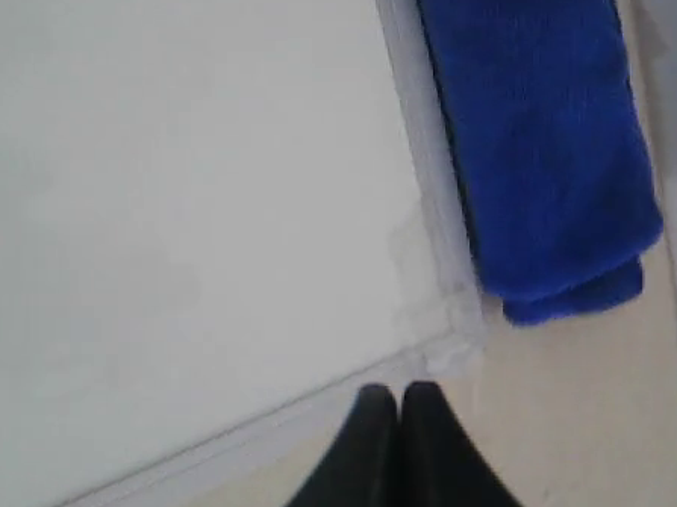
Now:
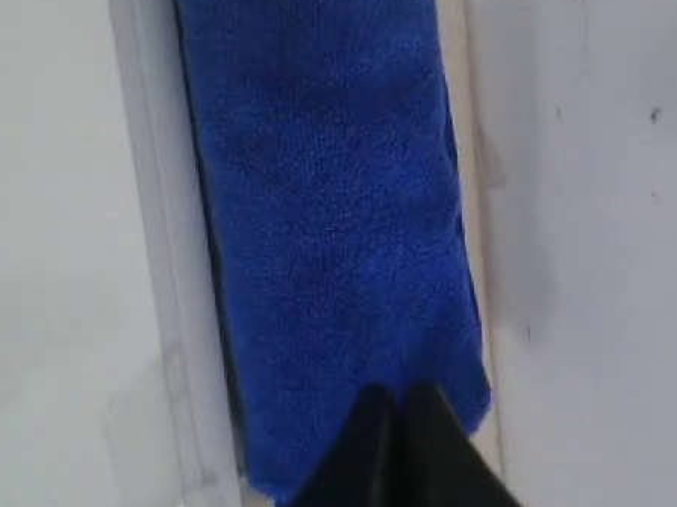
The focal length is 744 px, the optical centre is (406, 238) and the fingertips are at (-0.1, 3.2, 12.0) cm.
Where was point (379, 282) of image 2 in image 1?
[570, 129]
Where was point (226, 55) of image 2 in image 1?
out of view
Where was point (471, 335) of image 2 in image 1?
[644, 171]
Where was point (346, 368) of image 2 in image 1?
[550, 197]
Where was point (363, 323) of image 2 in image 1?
[560, 162]
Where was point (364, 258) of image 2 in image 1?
[557, 112]
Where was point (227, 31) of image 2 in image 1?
out of view
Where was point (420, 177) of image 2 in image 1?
[594, 44]
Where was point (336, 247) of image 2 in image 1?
[536, 106]
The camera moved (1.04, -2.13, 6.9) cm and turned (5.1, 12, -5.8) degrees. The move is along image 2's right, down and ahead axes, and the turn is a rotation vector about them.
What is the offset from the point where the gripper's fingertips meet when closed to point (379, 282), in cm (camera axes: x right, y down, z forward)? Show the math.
In image 1: (570, 129)
Lens distortion: small
Corrected for the turn = (570, 129) rotated by (-5.1, -12, 5.8) degrees = (418, 207)
Disparity in y = 207 - 282 = -75 px
Pixels from centre = 207 - 238 = -31 px
Depth = (focal length * move down - pixels from centre * move ahead) / disparity = (744 * (-2.13) - (-31) * 6.9) / (-75) = (-1584.72 - (-213.9)) / (-75) = -1370.82 / (-75) = 18.3 cm
Right of the camera = (x - centre x) * depth / focal length = (379 - 406) * 18.3 / 744 = -0.7 cm
Down from the camera = (y - centre y) * depth / focal length = (282 - 238) * 18.3 / 744 = 1.1 cm
Offset = (right, down, depth) - fingertips = (-0.7, 1.1, 18.3) - (-0.1, 3.2, 12.0) = (-0.6, -2.1, 6.3) cm
Between the fingers? no
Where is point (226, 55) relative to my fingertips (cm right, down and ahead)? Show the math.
In image 1: out of view, so can't triangulate
Depth ≈ 16.8 cm
Right of the camera = (x - centre x) * depth / focal length = (226 - 406) * 16.8 / 744 = -4.1 cm
Down from the camera = (y - centre y) * depth / focal length = (55 - 238) * 16.8 / 744 = -4.1 cm
Offset = (right, down, depth) - fingertips = (-4.1, -4.1, 16.8) - (-0.1, 3.2, 12.0) = (-4.0, -7.3, 4.8) cm
Between the fingers? no
